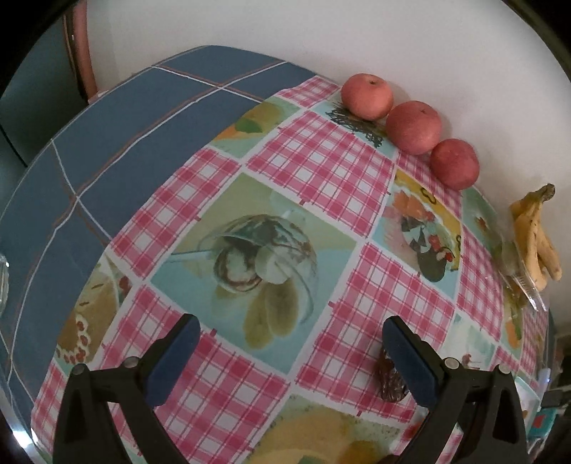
the surface at column 122, row 340 range from camera: 110 mm
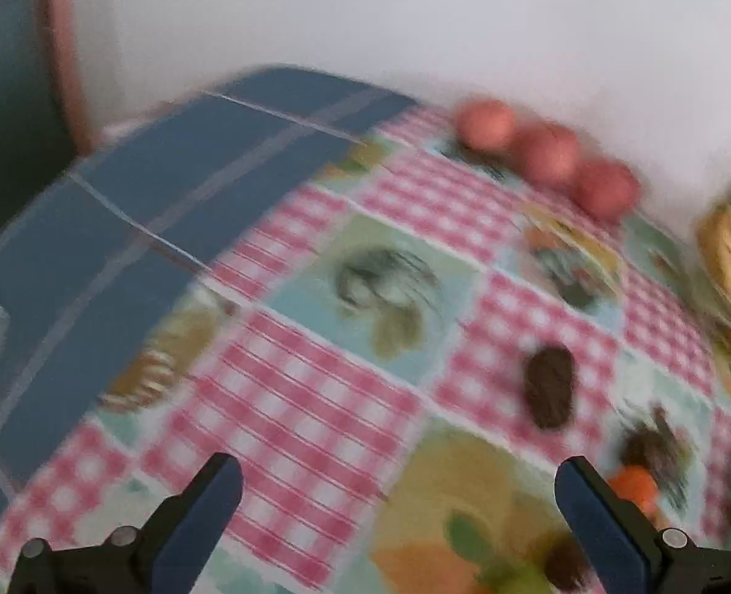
the surface at column 127, row 471 range from camera: 161 mm
